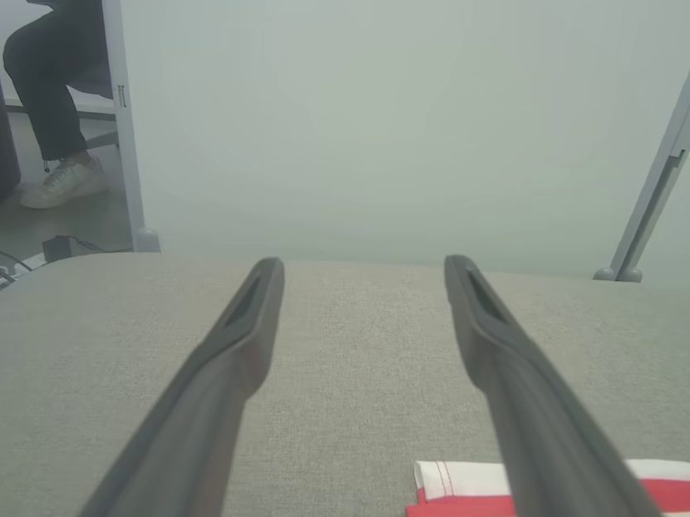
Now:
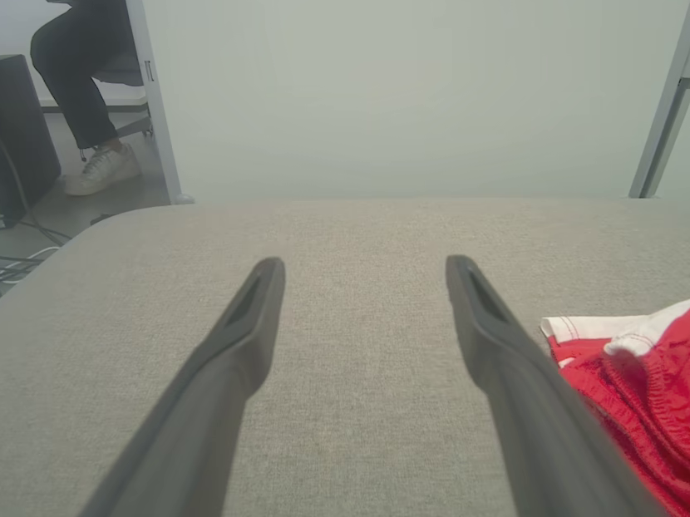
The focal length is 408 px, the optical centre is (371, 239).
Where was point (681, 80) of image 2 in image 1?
[669, 158]
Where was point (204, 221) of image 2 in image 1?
[159, 285]
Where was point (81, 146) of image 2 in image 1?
[45, 157]
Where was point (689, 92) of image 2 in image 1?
[676, 172]
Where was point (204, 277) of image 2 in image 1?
[146, 369]
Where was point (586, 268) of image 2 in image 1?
[584, 382]
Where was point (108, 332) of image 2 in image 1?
[16, 445]
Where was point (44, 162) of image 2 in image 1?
[1, 169]
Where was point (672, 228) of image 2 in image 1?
[668, 329]
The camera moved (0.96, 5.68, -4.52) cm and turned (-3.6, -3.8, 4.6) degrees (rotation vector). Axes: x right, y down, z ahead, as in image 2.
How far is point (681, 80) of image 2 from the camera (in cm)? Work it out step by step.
In image 1: (669, 158)
Lens distortion: too large to triangulate
Depth ≈ 77.0 cm
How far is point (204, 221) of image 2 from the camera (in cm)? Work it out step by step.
In image 1: (159, 285)
Lens distortion: small
Without the rotation = (159, 285) rotated by (3.6, 3.8, -4.6) degrees = (197, 273)
Disparity in y = 273 - 221 = 52 px
Pixels from centre = 273 - 239 = 34 px
Depth = (focal length * move down - pixels from centre * move ahead) / disparity = (408 * 5.68 - 34 * (-4.52)) / 52 = (2317.44 - (-153.68)) / 52 = 2471.12 / 52 = 47.5 cm
